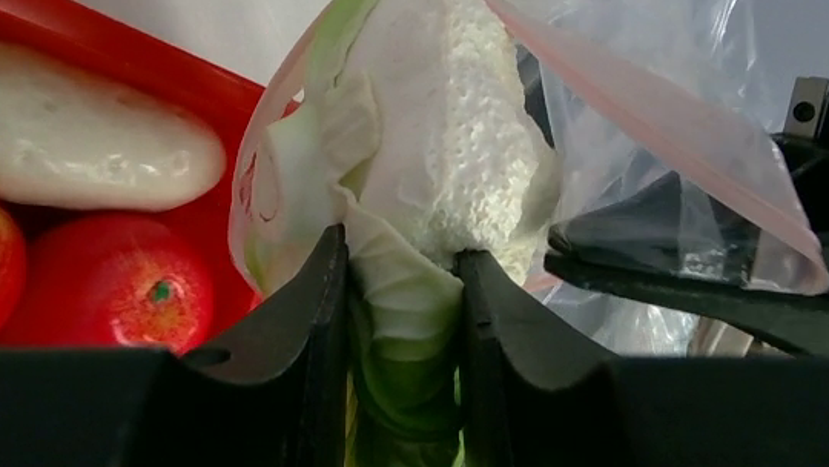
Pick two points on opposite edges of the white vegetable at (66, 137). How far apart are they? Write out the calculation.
Actual size ≈ 5.0 cm
Edges: (50, 204), (82, 73)
Apparent size = √((82 − 50)² + (204 − 73)²) = 135 px
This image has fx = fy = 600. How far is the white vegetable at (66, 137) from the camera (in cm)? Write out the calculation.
Distance = focal length × actual size / apparent size = 600 × 5.0 / 135 = 22.2 cm
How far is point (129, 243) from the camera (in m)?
0.231
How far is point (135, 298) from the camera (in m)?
0.224
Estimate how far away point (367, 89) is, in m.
0.134
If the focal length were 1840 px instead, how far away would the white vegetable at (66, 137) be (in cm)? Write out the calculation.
Distance = focal length × actual size / apparent size = 1840 × 5.0 / 135 = 68.1 cm
